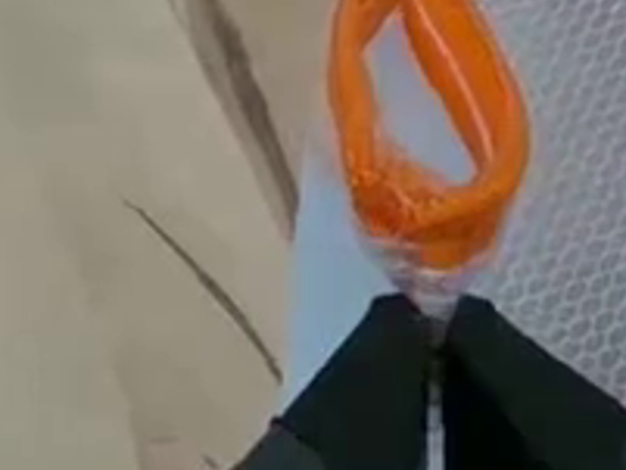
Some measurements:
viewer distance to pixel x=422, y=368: 86 millimetres
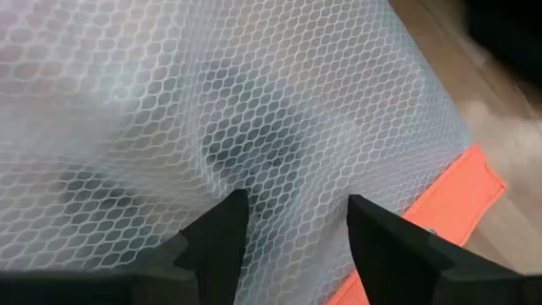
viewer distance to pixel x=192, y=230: 73 millimetres
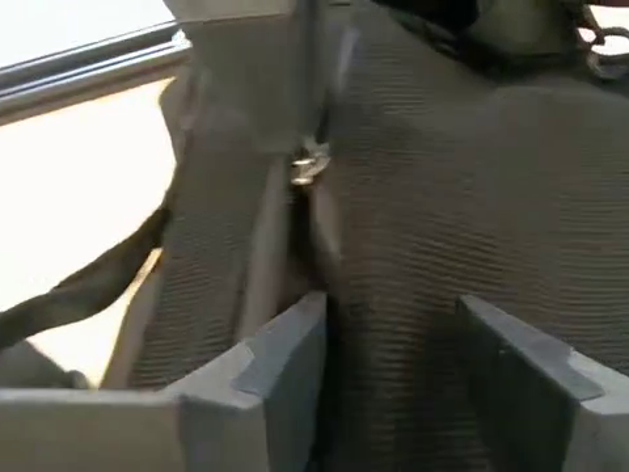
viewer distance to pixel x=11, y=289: 305 millimetres
